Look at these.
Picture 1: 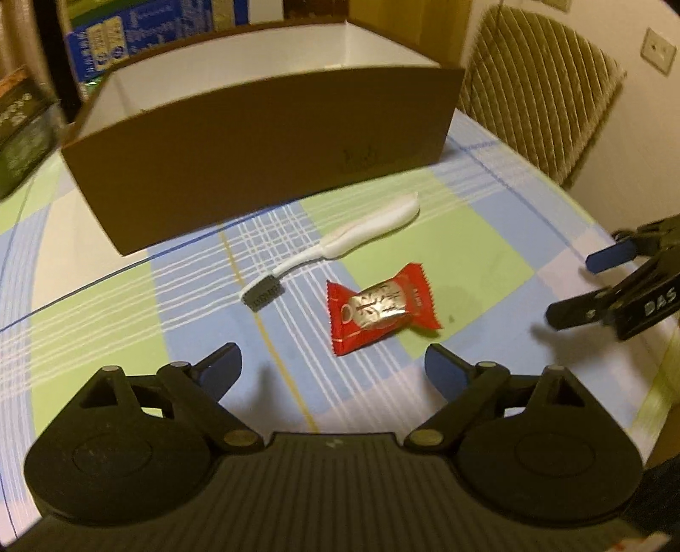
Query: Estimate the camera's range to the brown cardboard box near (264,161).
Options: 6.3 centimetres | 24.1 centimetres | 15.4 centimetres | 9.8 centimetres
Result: 24.1 centimetres
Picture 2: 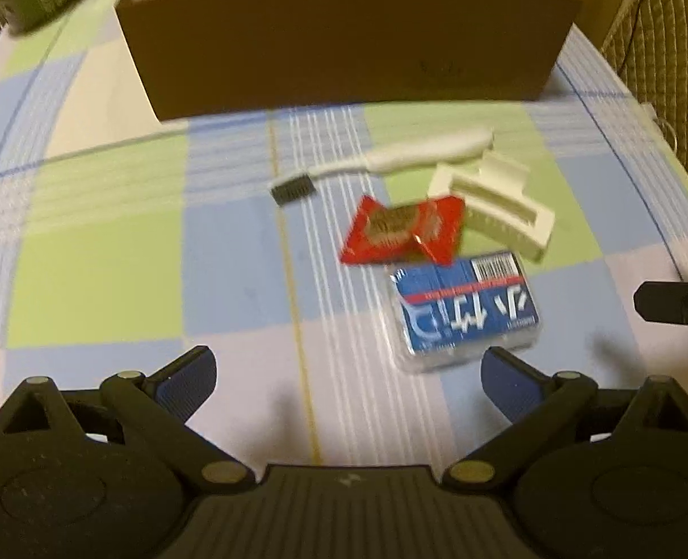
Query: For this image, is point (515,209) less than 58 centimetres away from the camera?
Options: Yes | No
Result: Yes
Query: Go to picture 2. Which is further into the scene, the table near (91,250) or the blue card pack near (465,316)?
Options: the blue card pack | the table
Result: the table
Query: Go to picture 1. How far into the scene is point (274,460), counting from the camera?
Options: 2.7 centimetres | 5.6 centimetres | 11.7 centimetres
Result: 5.6 centimetres
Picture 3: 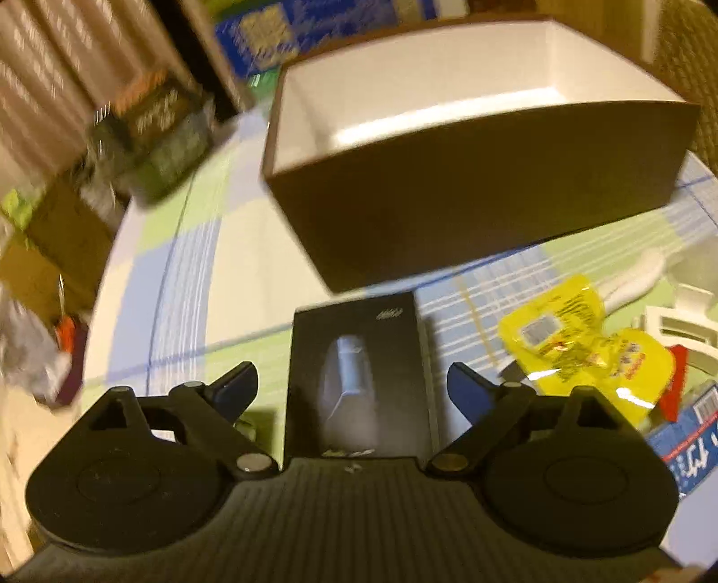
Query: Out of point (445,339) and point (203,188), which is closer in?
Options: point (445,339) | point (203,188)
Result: point (445,339)
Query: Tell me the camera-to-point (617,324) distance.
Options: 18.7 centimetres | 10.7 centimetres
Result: 18.7 centimetres
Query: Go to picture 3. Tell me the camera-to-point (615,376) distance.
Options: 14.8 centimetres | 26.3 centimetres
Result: 14.8 centimetres
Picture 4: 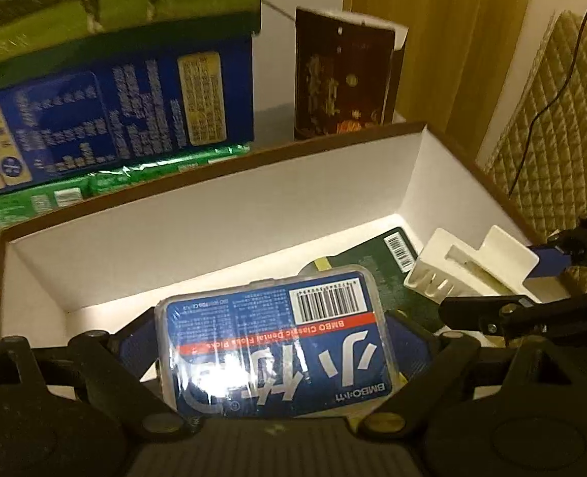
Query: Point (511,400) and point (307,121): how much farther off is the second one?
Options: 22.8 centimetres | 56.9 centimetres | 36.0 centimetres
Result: 36.0 centimetres
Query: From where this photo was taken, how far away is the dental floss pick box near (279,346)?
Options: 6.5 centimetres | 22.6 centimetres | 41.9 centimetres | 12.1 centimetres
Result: 12.1 centimetres
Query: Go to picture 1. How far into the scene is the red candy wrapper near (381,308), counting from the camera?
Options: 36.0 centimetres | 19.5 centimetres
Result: 19.5 centimetres
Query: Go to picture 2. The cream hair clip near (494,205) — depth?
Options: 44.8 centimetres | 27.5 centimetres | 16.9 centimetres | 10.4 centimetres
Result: 27.5 centimetres
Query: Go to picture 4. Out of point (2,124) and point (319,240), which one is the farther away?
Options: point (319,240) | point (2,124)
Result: point (319,240)
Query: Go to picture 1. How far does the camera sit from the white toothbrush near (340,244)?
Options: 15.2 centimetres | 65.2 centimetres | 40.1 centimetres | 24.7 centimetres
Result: 24.7 centimetres
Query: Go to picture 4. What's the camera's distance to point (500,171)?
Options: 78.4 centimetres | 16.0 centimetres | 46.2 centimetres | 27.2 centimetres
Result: 78.4 centimetres
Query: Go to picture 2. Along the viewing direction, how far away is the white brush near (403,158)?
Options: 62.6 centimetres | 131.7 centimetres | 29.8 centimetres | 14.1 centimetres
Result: 29.8 centimetres
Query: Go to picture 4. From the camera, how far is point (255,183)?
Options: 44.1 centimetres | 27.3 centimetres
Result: 27.3 centimetres
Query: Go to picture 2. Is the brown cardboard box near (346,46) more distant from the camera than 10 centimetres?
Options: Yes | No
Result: Yes
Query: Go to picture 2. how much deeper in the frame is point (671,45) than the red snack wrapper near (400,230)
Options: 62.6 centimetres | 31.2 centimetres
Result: 31.2 centimetres
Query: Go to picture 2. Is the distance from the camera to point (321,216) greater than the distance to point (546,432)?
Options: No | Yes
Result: Yes
